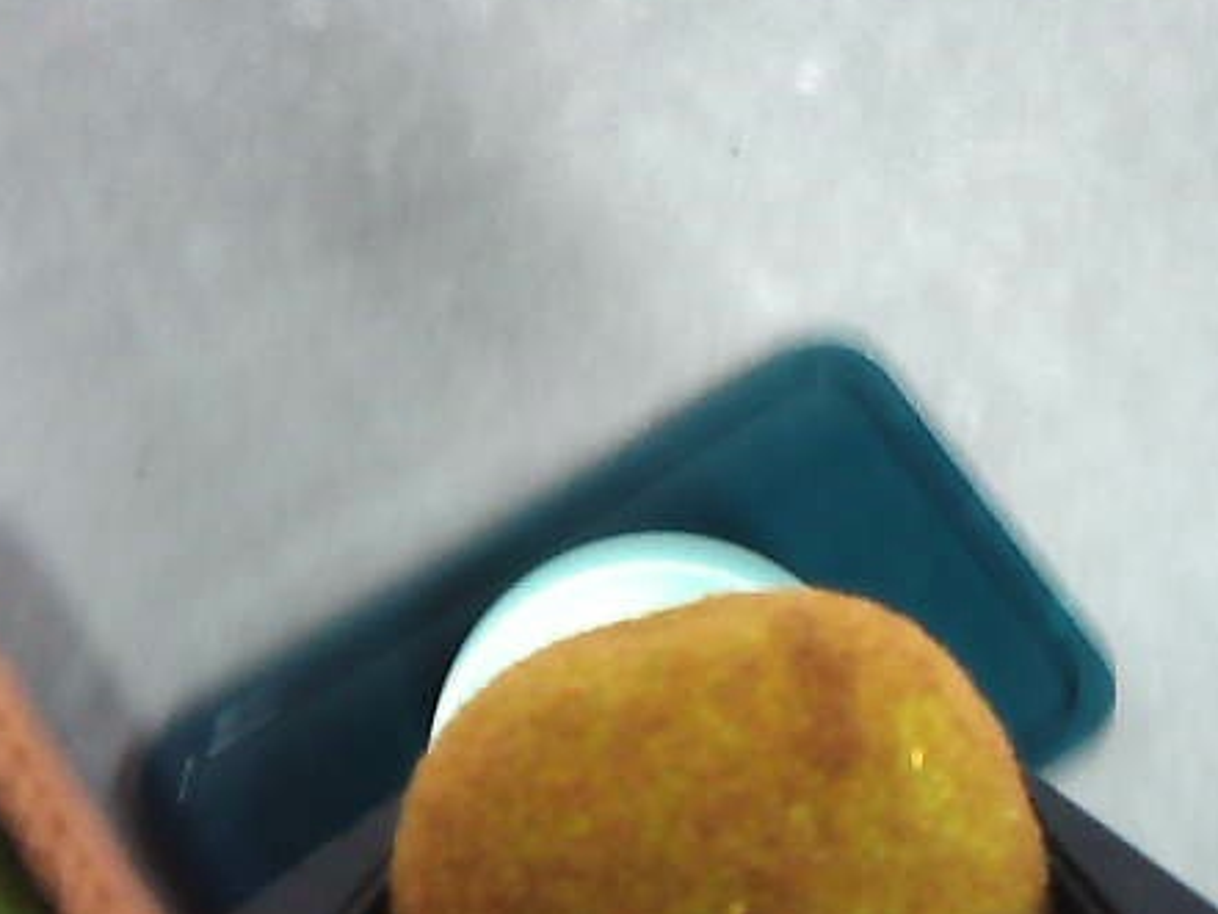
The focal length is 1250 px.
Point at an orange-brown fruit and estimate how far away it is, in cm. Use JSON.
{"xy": [722, 885], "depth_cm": 9.0}
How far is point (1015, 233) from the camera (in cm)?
45.3
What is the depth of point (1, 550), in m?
0.385
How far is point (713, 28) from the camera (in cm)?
46.6
